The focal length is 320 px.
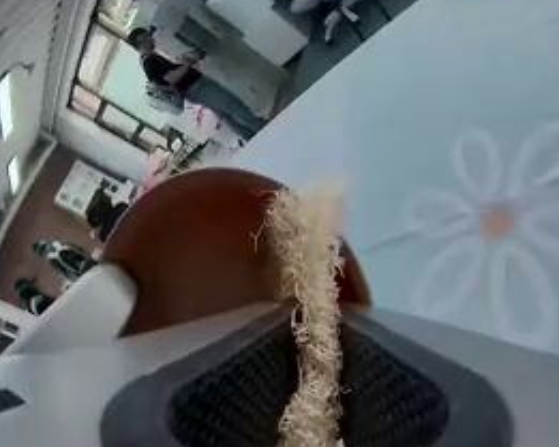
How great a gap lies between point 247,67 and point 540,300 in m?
3.504

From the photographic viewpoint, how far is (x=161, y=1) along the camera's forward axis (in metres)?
2.604

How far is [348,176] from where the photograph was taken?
0.334 meters

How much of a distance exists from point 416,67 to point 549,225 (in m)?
0.223

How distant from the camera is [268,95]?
346.5cm

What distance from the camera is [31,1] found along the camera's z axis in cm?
240.9

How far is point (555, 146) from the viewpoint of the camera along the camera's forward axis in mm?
161

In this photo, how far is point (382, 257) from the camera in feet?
0.856

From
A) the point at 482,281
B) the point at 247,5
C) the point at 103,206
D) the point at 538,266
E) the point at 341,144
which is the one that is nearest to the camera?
the point at 538,266

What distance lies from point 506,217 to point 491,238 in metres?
0.017

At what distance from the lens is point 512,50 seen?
0.202 metres

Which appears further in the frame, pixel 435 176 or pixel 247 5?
pixel 247 5

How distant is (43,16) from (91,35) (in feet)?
2.889

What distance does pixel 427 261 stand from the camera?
0.734 feet

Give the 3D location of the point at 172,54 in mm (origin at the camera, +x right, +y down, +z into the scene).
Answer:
(-1230, -1803, 3167)

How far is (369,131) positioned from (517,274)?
21.5 centimetres

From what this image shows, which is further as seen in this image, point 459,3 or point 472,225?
point 459,3

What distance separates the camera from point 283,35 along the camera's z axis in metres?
2.672

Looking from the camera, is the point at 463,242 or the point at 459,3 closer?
the point at 463,242

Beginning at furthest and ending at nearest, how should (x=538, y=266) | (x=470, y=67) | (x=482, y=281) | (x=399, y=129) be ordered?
(x=399, y=129) → (x=470, y=67) → (x=482, y=281) → (x=538, y=266)

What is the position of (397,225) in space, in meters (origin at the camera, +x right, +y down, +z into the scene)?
(0.096, 0.004, 0.258)

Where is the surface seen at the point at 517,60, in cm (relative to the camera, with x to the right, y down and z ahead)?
(19.4, -12.4, 19.7)

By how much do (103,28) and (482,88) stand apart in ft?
16.044
